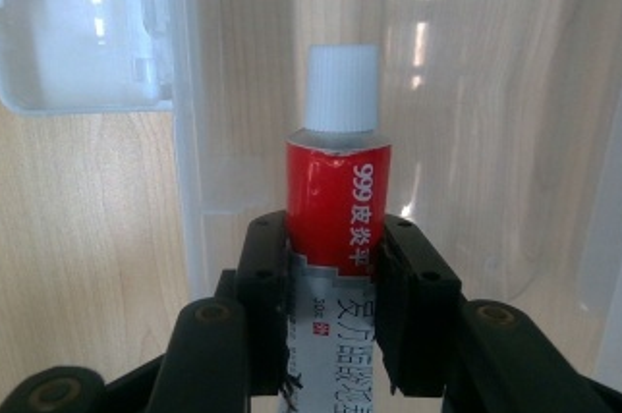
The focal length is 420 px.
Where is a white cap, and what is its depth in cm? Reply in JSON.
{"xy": [342, 87], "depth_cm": 8.3}
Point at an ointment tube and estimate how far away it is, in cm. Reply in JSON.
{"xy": [329, 220], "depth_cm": 8.6}
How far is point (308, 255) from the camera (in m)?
0.089
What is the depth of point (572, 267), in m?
0.245
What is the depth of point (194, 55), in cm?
19.2
